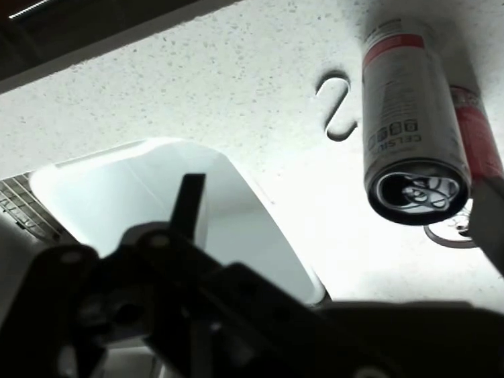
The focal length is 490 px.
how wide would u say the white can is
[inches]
Maybe 2.1 inches.
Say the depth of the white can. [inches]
The depth is 10.3 inches.
